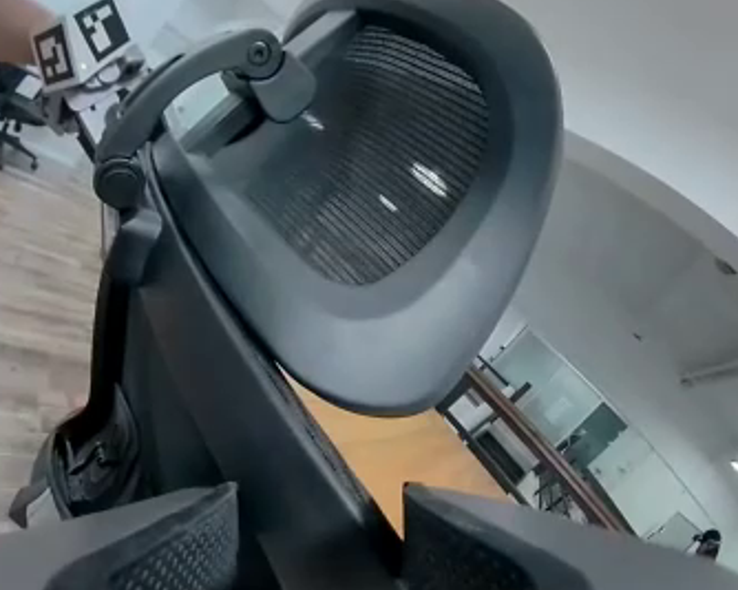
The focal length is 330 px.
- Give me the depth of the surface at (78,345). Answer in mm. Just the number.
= 1142
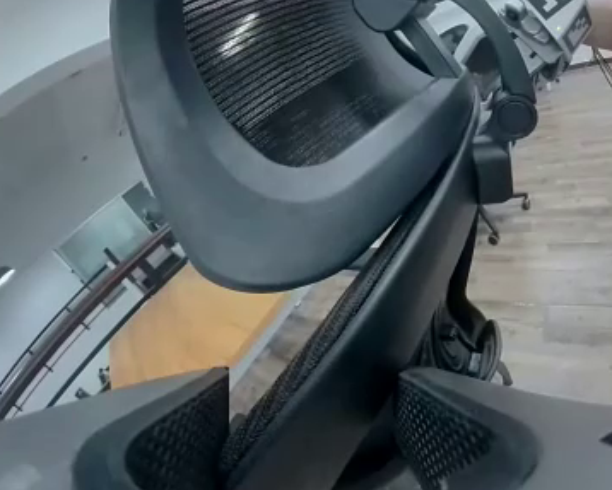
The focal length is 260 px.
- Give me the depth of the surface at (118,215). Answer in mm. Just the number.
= 6112
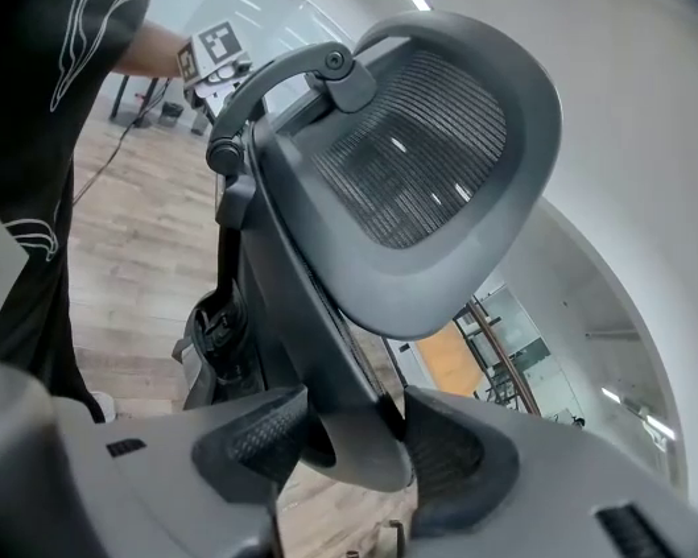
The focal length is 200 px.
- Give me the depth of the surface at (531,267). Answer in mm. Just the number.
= 4297
